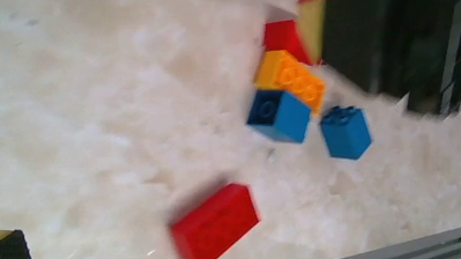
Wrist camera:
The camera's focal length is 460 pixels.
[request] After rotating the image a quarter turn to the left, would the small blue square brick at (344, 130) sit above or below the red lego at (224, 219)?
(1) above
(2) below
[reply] 1
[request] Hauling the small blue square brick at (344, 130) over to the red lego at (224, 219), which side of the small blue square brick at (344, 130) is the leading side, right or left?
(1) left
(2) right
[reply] 1
